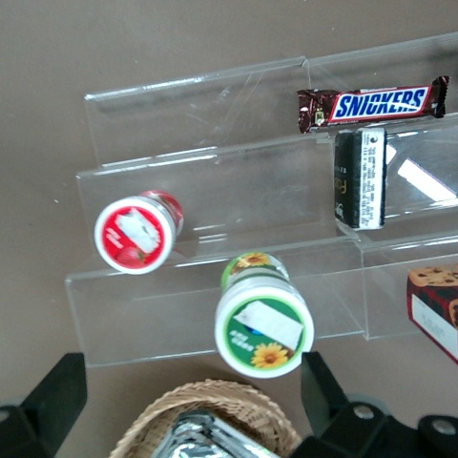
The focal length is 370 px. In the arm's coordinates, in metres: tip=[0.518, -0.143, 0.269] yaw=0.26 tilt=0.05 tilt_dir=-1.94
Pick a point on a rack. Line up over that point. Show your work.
Rack: at (194, 142)
Where the gripper would land: (218, 234)
Error right in the image ≈ -0.025 m
Error up in the image ≈ 0.105 m
Image right, in the arm's axes = (cos(yaw), sin(yaw)) = (cos(0.26), sin(0.26)) = (0.966, 0.257)
Image up, in the arm's axes = (-sin(yaw), cos(yaw)) = (-0.257, 0.966)
Move = error right × image right + error up × image up = -0.025 × (0.966, 0.257) + 0.105 × (-0.257, 0.966) = (-0.051, 0.095) m
Target = tip + move = (0.518, -0.143) + (-0.051, 0.095) = (0.467, -0.048) m
Length of the move = √((-0.051)² + 0.095²) = 0.108 m
Lined up to begin with (within 0.02 m)? 0.108 ≥ 0.02, so no
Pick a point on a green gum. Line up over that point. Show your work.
Green gum: at (261, 319)
Where the gripper would land: (218, 234)
Error right in the image ≈ 0.032 m
Error up in the image ≈ -0.005 m
Image right, in the arm's axes = (cos(yaw), sin(yaw)) = (cos(0.26), sin(0.26)) = (0.966, 0.257)
Image up, in the arm's axes = (-sin(yaw), cos(yaw)) = (-0.257, 0.966)
Move = error right × image right + error up × image up = 0.032 × (0.966, 0.257) + (-0.005) × (-0.257, 0.966) = (0.032, 0.003) m
Target = tip + move = (0.518, -0.143) + (0.032, 0.003) = (0.550, -0.140) m
Length of the move = √(0.032² + 0.003²) = 0.032 m
Lined up to begin with (within 0.02 m)? 0.032 ≥ 0.02, so no
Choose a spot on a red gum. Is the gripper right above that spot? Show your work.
Red gum: at (135, 232)
Where the gripper would land: (218, 234)
Error right in the image ≈ -0.051 m
Error up in the image ≈ 0.034 m
Image right, in the arm's axes = (cos(yaw), sin(yaw)) = (cos(0.26), sin(0.26)) = (0.966, 0.257)
Image up, in the arm's axes = (-sin(yaw), cos(yaw)) = (-0.257, 0.966)
Move = error right × image right + error up × image up = -0.051 × (0.966, 0.257) + 0.034 × (-0.257, 0.966) = (-0.058, 0.020) m
Target = tip + move = (0.518, -0.143) + (-0.058, 0.020) = (0.460, -0.123) m
Length of the move = √((-0.058)² + 0.020²) = 0.061 m
Lined up (within 0.02 m)? 0.061 ≥ 0.02, so no
